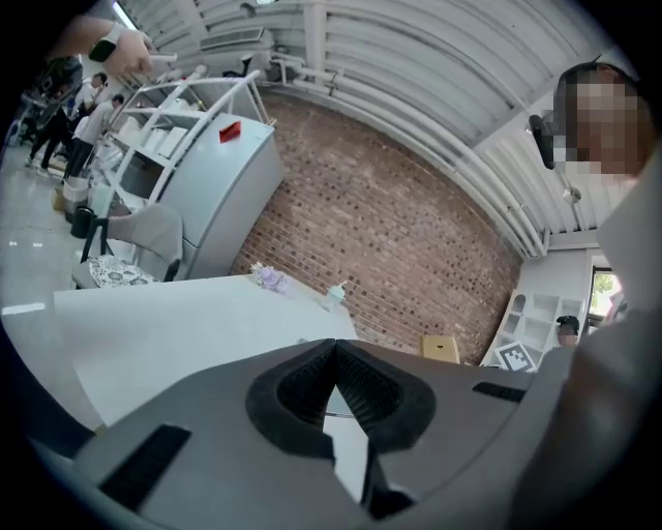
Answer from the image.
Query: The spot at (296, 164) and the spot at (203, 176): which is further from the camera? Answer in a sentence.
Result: Comparing the spot at (203, 176) and the spot at (296, 164), the more distant object is the spot at (296, 164).
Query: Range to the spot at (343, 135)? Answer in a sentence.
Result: The range from the camera to the spot at (343, 135) is 1.39 m.
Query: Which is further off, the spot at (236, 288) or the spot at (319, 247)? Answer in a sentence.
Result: Comparing the spot at (236, 288) with the spot at (319, 247), the object at greater depth is the spot at (319, 247).
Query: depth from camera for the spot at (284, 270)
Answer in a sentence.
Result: The estimated depth of the spot at (284, 270) from the camera is 1.36 m.
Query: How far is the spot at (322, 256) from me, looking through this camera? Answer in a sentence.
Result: The spot at (322, 256) appears at a camera distance of 1.38 m.
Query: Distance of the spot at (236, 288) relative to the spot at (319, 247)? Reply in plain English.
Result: Straight-line distance, the spot at (319, 247) to the spot at (236, 288): 0.93 m.
